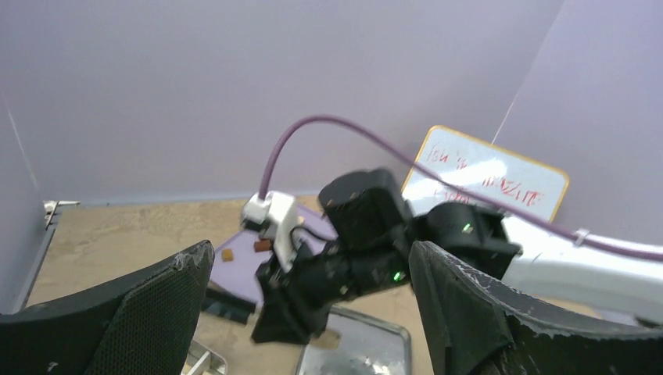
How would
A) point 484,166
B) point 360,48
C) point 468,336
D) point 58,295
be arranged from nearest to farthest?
point 468,336 → point 58,295 → point 360,48 → point 484,166

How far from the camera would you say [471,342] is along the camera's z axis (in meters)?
0.097

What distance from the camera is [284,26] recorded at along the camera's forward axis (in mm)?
665

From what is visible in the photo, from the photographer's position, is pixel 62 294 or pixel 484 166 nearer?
pixel 62 294

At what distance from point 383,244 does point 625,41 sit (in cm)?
80.8

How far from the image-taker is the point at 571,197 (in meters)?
0.847

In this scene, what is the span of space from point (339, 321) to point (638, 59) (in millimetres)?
818

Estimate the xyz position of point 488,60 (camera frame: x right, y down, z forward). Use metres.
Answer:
(0.397, -0.341, 0.872)

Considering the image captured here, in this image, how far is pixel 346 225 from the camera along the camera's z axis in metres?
0.284

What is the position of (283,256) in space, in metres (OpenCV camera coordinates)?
(-0.052, 0.064, 0.327)

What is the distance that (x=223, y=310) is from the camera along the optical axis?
0.391 meters

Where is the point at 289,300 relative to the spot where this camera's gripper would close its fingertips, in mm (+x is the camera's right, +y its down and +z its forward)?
(-38, 82, 180)

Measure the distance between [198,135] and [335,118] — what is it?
0.314m

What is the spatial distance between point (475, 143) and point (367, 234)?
661 mm

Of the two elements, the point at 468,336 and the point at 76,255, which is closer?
the point at 468,336

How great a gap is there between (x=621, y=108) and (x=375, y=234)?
774 mm

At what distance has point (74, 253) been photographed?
621 mm

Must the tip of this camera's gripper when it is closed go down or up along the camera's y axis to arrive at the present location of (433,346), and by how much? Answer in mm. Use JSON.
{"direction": "down", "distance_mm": 34}

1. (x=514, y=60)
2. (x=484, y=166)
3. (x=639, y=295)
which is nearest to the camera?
(x=639, y=295)

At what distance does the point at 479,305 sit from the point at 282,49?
0.696 m

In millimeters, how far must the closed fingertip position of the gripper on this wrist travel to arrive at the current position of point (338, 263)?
180

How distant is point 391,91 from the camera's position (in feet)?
2.730

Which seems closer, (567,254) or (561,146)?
(567,254)

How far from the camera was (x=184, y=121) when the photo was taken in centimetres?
71.1

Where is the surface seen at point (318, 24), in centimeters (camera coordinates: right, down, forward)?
(-3.7, -34.0, 68.3)

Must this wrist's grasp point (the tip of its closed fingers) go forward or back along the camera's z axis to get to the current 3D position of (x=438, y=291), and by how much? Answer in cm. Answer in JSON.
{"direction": "back", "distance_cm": 2.2}

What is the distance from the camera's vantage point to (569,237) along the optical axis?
29.6cm
